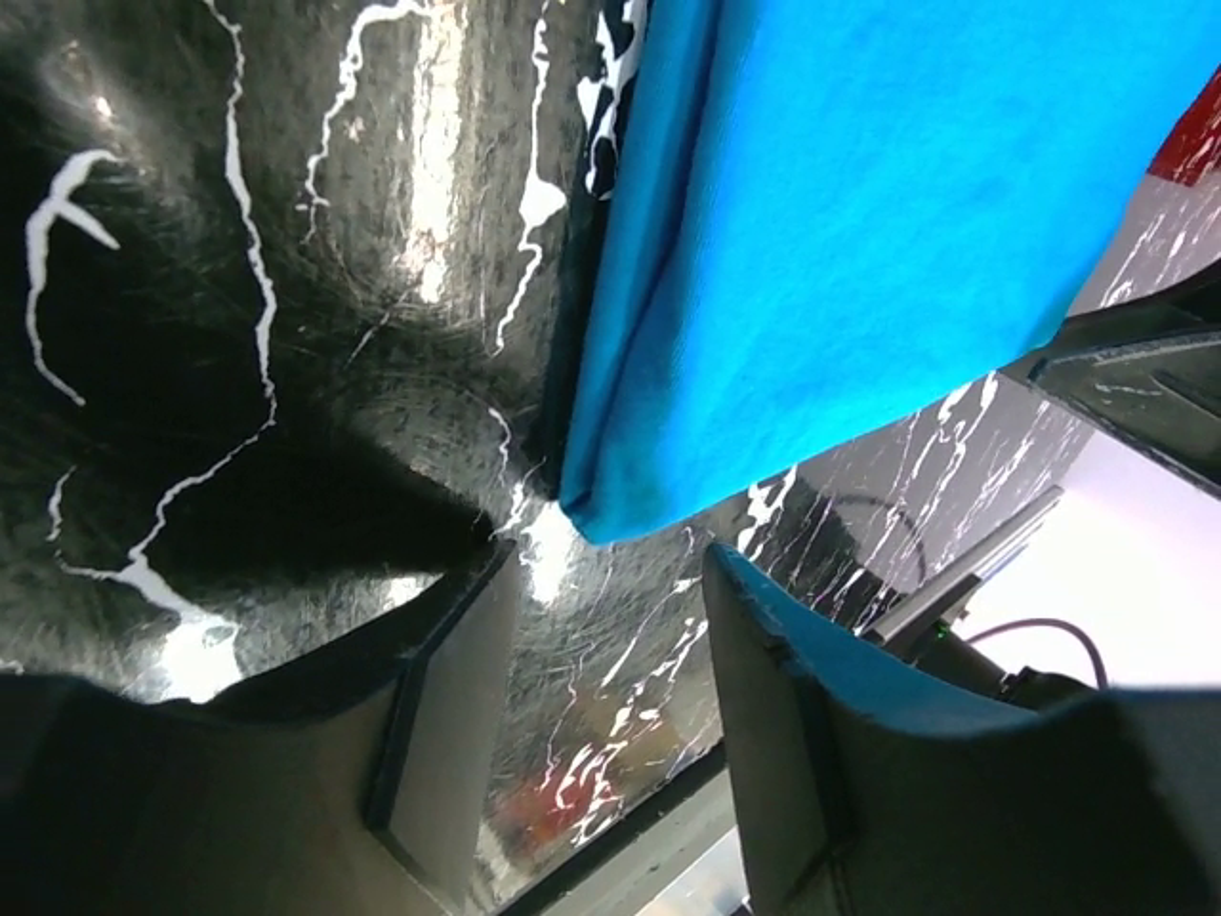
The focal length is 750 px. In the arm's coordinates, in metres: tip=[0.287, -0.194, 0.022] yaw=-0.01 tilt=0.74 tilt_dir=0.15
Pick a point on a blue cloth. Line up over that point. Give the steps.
Blue cloth: at (870, 195)
Where the gripper would land: (586, 545)
Gap right in the picture ~ 0.068 m
Gap up in the picture ~ 0.056 m
Picture right, in the arm's axes = (cos(yaw), sin(yaw)) = (cos(-0.01), sin(-0.01)) = (1.000, -0.010)
Picture up, in the arm's axes = (-sin(yaw), cos(yaw)) = (0.010, 1.000)
Move = gap right * picture right + gap up * picture up = 0.068 * (1.000, -0.010) + 0.056 * (0.010, 1.000) = (0.069, 0.055) m
New position = tip + move = (0.287, -0.194) + (0.069, 0.055) = (0.356, -0.139) m
Distance to move = sqrt(0.069**2 + 0.055**2) = 0.088 m
Lined up before moving (within 0.02 m)? 0.088 >= 0.02, so no
